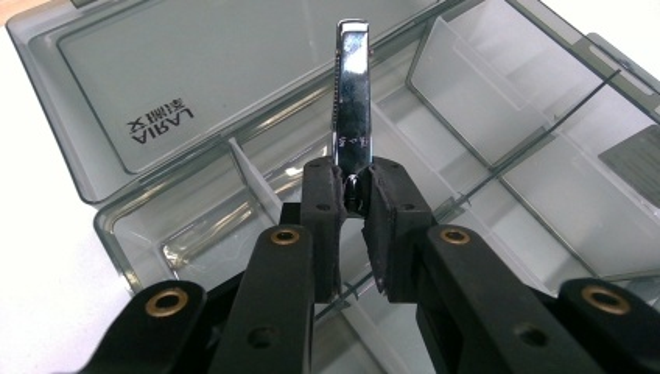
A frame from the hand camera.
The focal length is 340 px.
From where the picture was taken, the lid located at (193, 86) is about 156 mm away.
From where the picture was taken, pixel (536, 159) is about 134 mm away.
From where the picture was taken, pixel (487, 201) is about 153 mm away.
From where the picture was taken, pixel (265, 159) is about 153 mm away.
From where the picture was taken, pixel (143, 38) is about 168 mm away.
From where the picture was taken, pixel (192, 226) is about 141 mm away.
Seen from the camera, pixel (649, 186) lies at a depth of 150 mm.
From the lens, pixel (347, 320) is about 131 mm away.
